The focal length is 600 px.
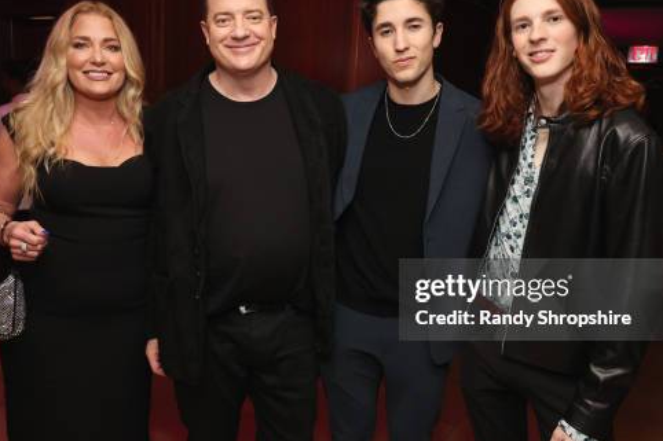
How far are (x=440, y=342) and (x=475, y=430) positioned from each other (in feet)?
0.86

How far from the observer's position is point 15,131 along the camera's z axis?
1.79 meters

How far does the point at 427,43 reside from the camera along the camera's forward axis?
69.8 inches

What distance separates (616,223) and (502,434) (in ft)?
2.24

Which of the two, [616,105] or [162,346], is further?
[162,346]

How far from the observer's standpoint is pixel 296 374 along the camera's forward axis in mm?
1870

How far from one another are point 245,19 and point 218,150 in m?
0.39

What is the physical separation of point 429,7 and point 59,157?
46.6 inches

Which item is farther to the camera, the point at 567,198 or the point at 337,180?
the point at 337,180

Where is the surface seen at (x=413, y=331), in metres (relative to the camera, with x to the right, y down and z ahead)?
(0.24, 0.33, 1.81)

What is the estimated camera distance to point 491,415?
167 centimetres

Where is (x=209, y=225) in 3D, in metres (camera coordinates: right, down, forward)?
(-0.35, 0.02, 1.73)

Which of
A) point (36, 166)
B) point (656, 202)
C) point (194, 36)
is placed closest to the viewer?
point (656, 202)

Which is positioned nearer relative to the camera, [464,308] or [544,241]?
[544,241]

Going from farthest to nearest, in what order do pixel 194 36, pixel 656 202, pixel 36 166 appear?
pixel 194 36 > pixel 36 166 > pixel 656 202

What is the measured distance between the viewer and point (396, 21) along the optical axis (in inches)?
68.8

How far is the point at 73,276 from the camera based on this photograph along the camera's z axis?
1.77 m

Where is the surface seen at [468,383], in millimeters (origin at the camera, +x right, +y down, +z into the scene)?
(386, 461, 1706)

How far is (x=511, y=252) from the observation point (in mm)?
1602

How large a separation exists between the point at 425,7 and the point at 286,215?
0.74m

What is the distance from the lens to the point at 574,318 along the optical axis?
150 centimetres

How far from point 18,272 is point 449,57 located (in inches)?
139

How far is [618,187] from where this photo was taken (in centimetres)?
137
